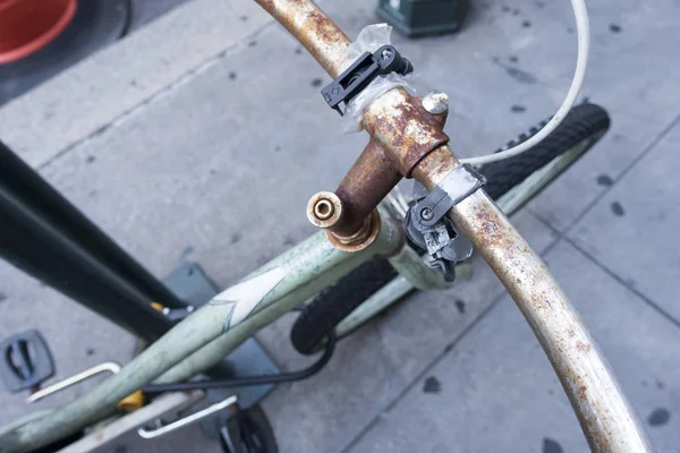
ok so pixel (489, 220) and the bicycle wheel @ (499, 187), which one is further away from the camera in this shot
The bicycle wheel @ (499, 187)
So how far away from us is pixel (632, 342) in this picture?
About 124.5 cm
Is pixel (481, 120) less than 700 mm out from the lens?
Nope
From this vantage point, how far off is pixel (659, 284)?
About 129.1 cm
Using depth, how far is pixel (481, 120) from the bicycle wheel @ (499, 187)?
About 51.0 cm
